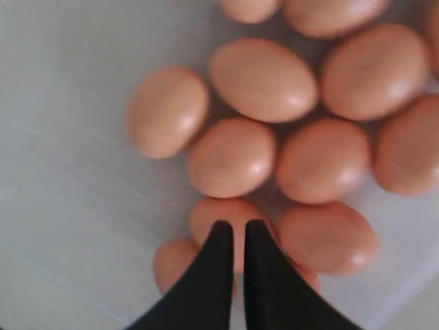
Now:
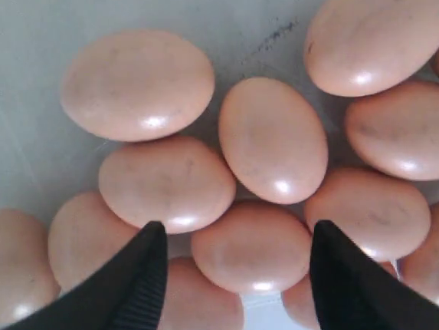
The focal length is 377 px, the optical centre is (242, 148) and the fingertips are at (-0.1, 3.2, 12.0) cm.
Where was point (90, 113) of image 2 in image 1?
[155, 147]
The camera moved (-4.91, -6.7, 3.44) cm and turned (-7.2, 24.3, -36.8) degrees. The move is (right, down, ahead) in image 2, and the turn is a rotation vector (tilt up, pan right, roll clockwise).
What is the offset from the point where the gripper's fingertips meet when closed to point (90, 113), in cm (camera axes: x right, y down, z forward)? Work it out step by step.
Match in image 1: (155, 147)
Lens distortion: small
With the camera's turn undone = (155, 147) rotated by (7.2, -24.3, 36.8) degrees = (5, -25)
Shift in y = -25 − 113 = -138 px
Pixels from centre = -25 − 148 = -173 px
Depth = (focal length × move down − pixels from centre × move ahead) / shift = (377 × (-6.7) − (-173) × 3.44) / (-138) = (-2525.9 − (-595.12)) / (-138) = -1930.78 / (-138) = 14.0 cm
Right of the camera = (x − centre x) × depth / focal length = (90 − 242) × 14.0 / 377 = -5.6 cm
Down from the camera = (y − centre y) × depth / focal length = (113 − 148) × 14.0 / 377 = -1.3 cm
From the fingertips = (right, down, depth) − fingertips = (-5.6, -1.3, 14.0) − (-0.1, 3.2, 12.0) = (-5.5, -4.5, 2.0) cm
Would the fingertips close on that exact spot? no
